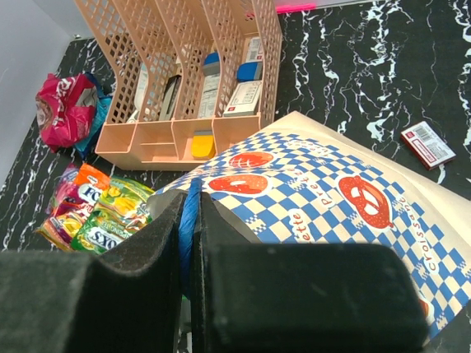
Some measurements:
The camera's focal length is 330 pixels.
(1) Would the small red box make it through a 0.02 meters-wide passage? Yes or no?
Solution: No
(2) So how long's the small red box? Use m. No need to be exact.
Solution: It's about 0.07 meters long.
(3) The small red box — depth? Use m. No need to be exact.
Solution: The depth is 0.48 meters.
